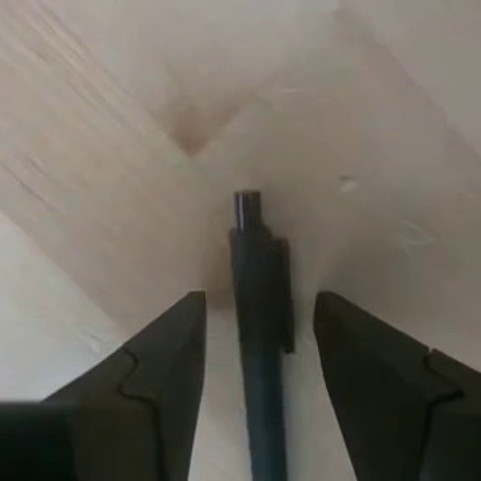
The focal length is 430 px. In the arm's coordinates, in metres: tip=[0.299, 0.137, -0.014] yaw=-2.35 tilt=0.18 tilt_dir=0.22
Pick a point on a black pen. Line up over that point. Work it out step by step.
Black pen: at (257, 321)
Going straight down, the gripper lands at: (270, 311)
Offset right in the image ≈ -0.004 m
Offset up in the image ≈ -0.001 m
Image right, in the arm's axes = (cos(yaw), sin(yaw)) = (cos(-2.35), sin(-2.35)) = (-0.703, -0.711)
Image up, in the arm's axes = (-sin(yaw), cos(yaw)) = (0.711, -0.703)
Move = offset right × image right + offset up × image up = -0.004 × (-0.703, -0.711) + (-0.001) × (0.711, -0.703) = (0.002, 0.004) m
Goal = tip + move = (0.299, 0.137) + (0.002, 0.004) = (0.301, 0.141) m
Distance to move = √(0.002² + 0.004²) = 0.004 m
Already lined up (within 0.02 m)? 0.004 < 0.02, so yes
